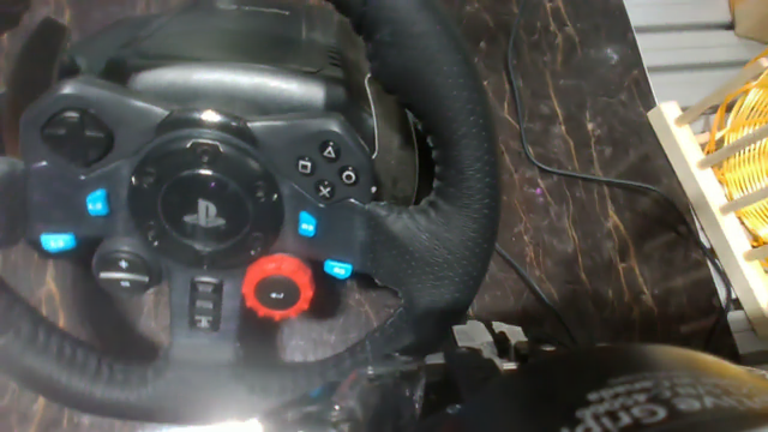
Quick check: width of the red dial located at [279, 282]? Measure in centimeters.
3.5 centimetres
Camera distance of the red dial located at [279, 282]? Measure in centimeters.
26.9 centimetres
